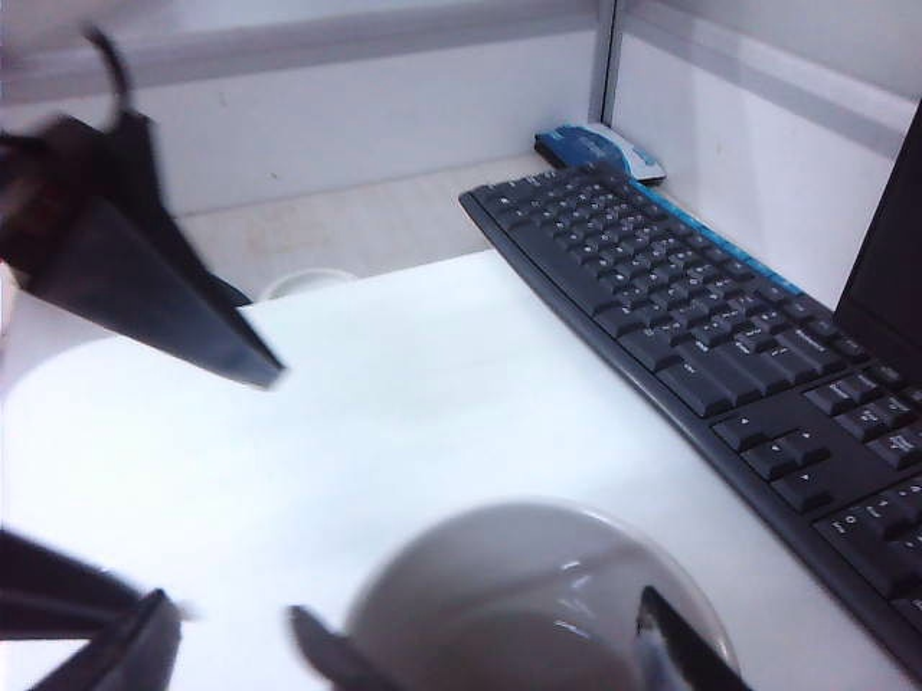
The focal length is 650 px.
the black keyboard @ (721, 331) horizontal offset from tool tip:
0.147m right
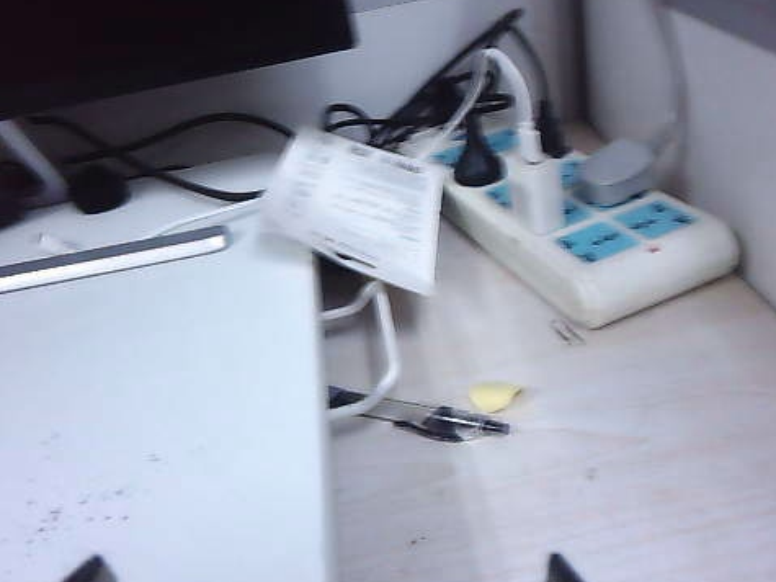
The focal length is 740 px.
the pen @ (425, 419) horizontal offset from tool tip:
0.017m right
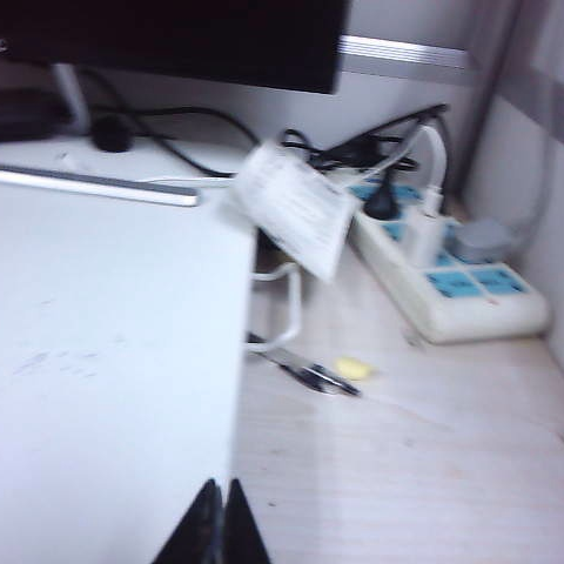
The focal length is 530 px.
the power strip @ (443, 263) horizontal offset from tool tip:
0.140m right
